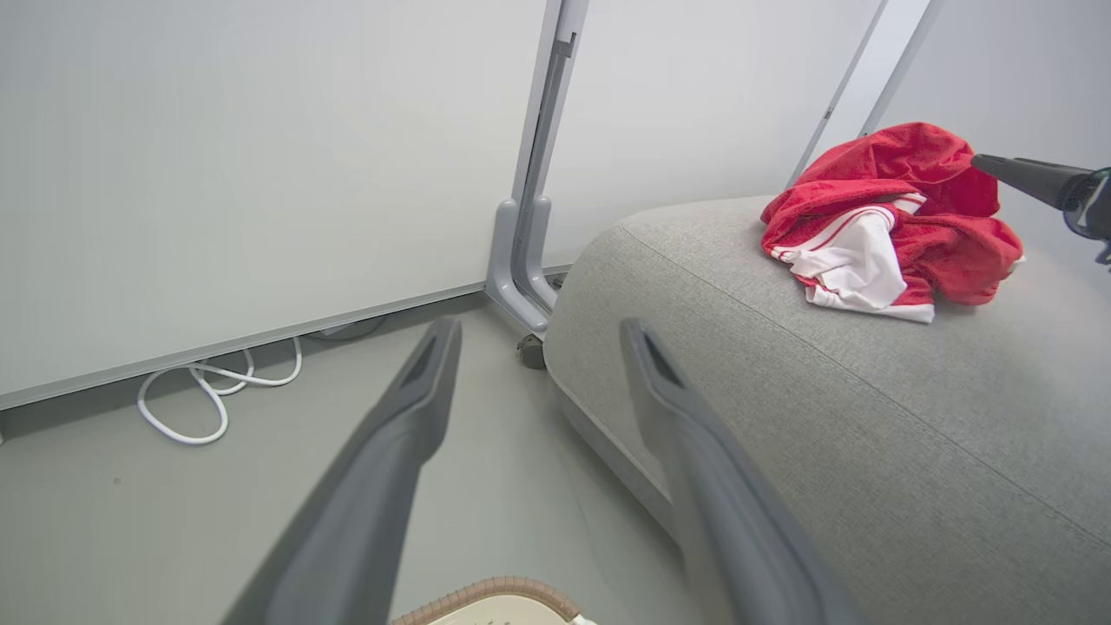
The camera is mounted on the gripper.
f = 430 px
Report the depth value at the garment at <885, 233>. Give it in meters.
roughly 0.35 m

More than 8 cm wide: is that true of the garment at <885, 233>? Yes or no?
yes

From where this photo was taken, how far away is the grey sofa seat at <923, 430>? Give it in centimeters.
roughly 29 cm

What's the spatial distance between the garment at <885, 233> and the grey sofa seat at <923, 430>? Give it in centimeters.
roughly 16 cm

